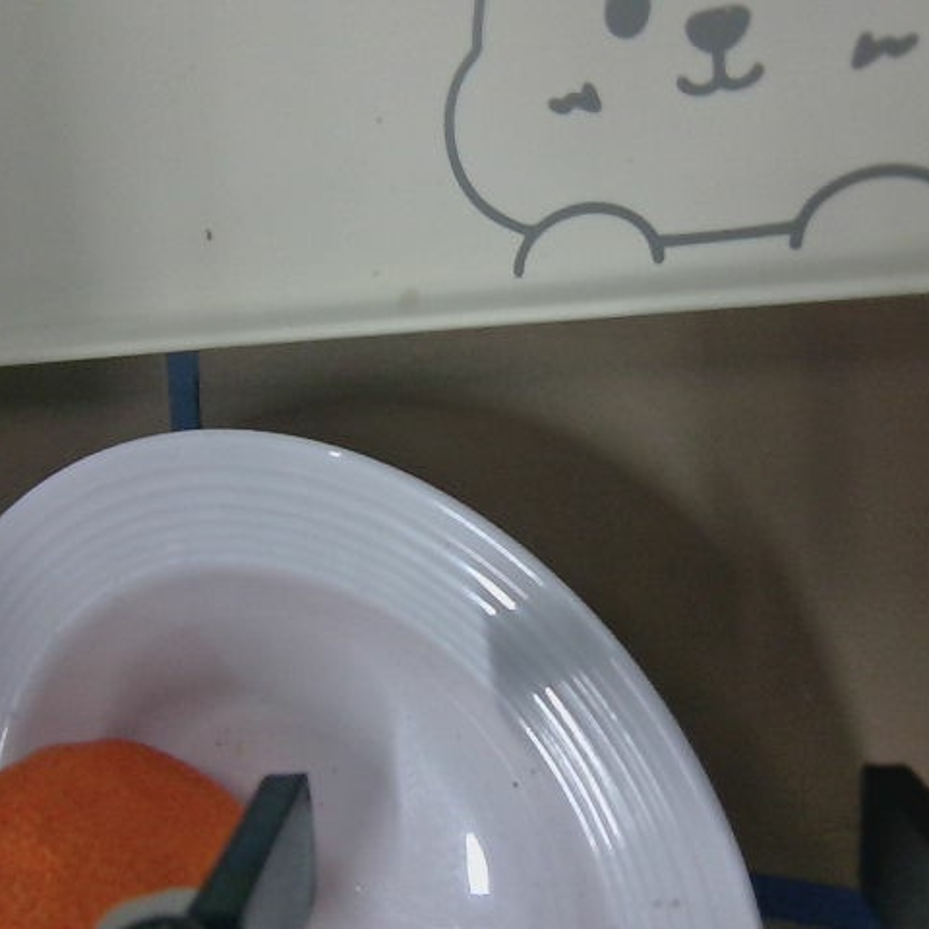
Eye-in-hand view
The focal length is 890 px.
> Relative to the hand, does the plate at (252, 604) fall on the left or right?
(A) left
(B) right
(A) left
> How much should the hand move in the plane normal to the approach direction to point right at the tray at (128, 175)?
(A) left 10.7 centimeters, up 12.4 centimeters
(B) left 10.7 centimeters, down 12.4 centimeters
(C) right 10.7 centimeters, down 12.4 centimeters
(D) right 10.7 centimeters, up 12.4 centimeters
(A) left 10.7 centimeters, up 12.4 centimeters
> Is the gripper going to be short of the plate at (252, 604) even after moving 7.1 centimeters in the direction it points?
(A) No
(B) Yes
(A) No
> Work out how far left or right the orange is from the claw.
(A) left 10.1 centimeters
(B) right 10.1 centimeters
(A) left 10.1 centimeters
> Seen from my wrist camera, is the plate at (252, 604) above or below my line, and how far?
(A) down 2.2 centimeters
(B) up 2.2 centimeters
(B) up 2.2 centimeters
